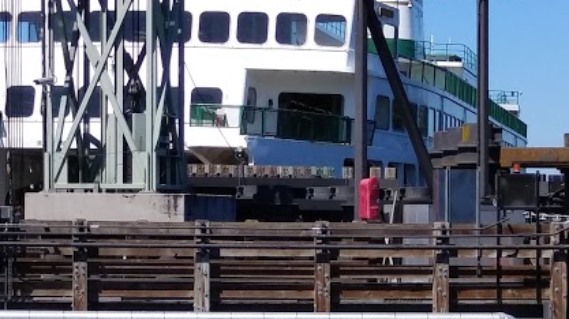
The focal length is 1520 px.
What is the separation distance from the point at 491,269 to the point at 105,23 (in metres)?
12.4

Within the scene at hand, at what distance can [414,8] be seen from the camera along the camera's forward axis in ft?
183

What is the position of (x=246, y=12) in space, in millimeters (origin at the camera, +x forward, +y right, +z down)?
(44243, -1111, -4257)

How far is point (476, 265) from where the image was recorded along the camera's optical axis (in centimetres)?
1634

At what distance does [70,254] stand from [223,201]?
38.3ft

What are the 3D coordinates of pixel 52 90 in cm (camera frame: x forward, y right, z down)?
(2772, -424, -126)

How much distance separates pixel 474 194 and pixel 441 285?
3.25m

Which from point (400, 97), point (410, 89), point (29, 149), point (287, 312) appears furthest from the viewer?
point (410, 89)

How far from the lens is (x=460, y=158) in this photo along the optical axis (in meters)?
19.2

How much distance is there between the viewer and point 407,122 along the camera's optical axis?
19.2 metres

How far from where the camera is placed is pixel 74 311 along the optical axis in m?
15.7

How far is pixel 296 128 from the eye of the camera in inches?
1702

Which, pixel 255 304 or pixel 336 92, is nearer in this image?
pixel 255 304

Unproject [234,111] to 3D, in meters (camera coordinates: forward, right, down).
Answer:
(42.27, -1.40, -1.34)

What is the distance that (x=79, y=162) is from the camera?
27348 millimetres

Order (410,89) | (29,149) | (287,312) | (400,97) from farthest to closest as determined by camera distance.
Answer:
(410,89) > (29,149) > (400,97) > (287,312)

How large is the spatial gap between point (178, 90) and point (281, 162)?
1505 centimetres

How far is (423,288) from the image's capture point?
53.3ft

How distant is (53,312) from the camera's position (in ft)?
49.9

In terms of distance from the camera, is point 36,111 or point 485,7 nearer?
point 485,7

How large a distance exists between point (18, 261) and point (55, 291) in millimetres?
526

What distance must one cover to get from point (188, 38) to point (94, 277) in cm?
2791

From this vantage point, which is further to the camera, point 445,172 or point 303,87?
point 303,87
